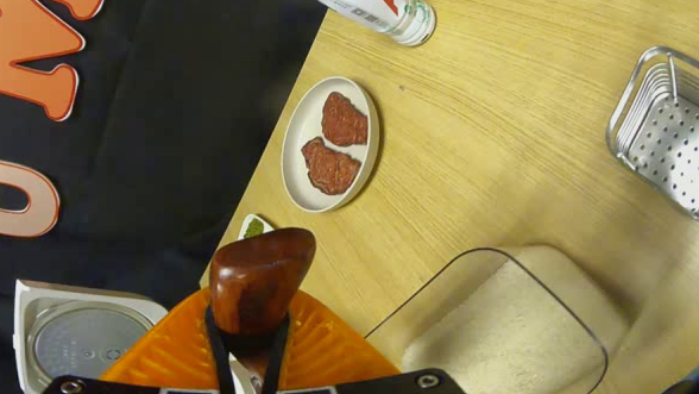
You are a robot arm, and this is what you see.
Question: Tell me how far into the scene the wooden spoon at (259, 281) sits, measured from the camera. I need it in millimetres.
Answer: 99

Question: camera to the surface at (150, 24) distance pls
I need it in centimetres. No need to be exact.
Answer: 52

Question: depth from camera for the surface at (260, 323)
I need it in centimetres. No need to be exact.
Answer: 11

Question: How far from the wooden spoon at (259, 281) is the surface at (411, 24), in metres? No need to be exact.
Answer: 0.40

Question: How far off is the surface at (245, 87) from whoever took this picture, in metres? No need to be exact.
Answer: 0.70

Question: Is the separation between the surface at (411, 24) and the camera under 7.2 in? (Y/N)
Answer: N

